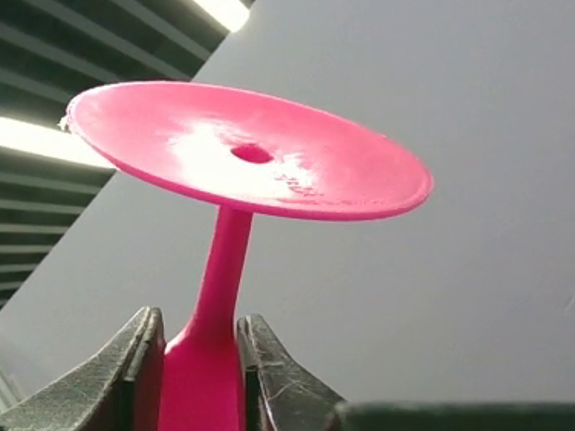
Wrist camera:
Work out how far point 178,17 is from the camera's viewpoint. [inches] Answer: Around 105.5 in
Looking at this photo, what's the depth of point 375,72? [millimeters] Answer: Around 585 mm
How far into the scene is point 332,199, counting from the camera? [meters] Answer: Around 0.130 m
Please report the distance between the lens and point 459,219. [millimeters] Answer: Around 553 mm
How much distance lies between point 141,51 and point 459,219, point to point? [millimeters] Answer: Around 2344 mm
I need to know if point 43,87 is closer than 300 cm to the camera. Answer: Yes
